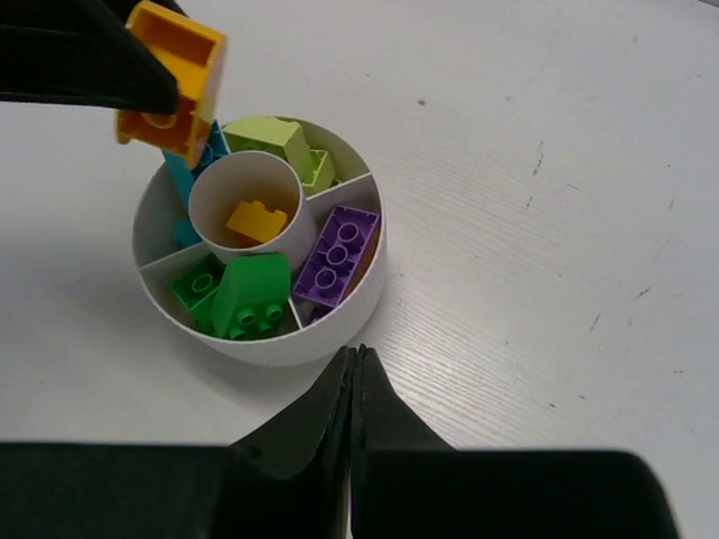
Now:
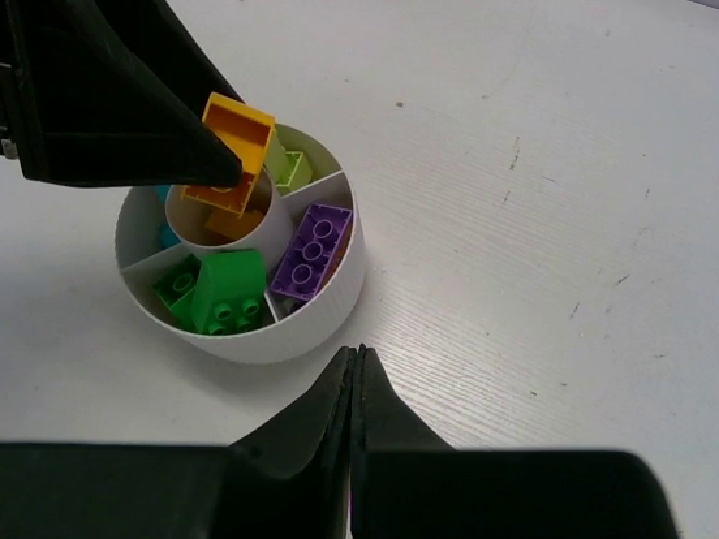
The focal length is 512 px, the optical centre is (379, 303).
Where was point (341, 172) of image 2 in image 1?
[369, 175]
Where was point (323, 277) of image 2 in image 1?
[348, 284]
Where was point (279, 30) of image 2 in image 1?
[299, 20]
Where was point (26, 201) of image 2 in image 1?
[39, 183]
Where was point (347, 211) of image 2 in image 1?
[373, 215]
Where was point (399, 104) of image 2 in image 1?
[421, 102]
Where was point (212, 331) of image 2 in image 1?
[234, 336]
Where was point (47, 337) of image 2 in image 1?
[55, 330]
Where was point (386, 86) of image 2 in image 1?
[408, 83]
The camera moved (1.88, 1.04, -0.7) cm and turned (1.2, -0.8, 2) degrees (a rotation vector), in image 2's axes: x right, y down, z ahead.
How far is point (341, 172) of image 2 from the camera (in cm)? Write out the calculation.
Same point in image 1: (369, 175)
Lens distortion: small
Without the rotation = (369, 175) rotated by (-1.2, 0.8, -2) degrees = (372, 187)
Parallax in x = 372 - 341 = 31 px
Pixels from centre = 372 - 379 = -7 px
Depth = (focal length * move right - pixels from centre * move ahead) / parallax = (512 * 1.88 - (-7) * (-0.7)) / 31 = (962.56 - 4.9) / 31 = 957.66 / 31 = 30.9 cm
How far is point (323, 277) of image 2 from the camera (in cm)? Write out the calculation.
Same point in image 1: (348, 284)
Lens distortion: small
Without the rotation = (348, 284) rotated by (-1.2, 0.8, -2) degrees = (355, 296)
Parallax in x = 355 - 323 = 32 px
Pixels from centre = 355 - 379 = -24 px
Depth = (focal length * move right - pixels from centre * move ahead) / parallax = (512 * 1.88 - (-24) * (-0.7)) / 32 = (962.56 - 16.8) / 32 = 945.76 / 32 = 29.6 cm
